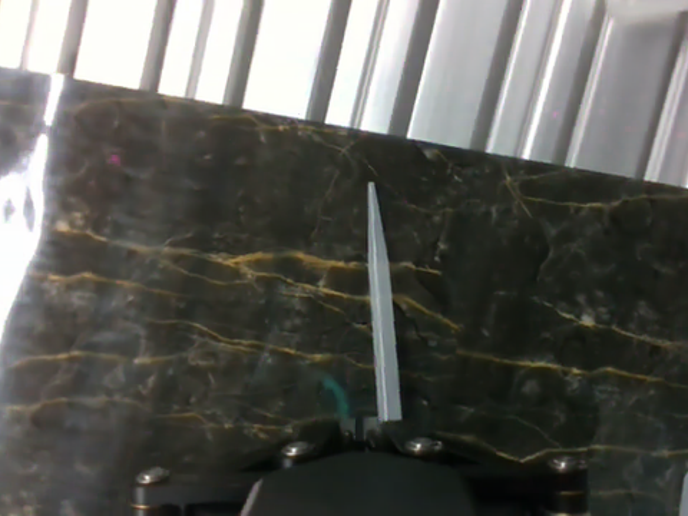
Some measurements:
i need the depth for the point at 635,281 310mm
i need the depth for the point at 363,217 313mm
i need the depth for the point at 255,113 311mm
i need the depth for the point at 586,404 315mm
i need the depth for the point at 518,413 316mm
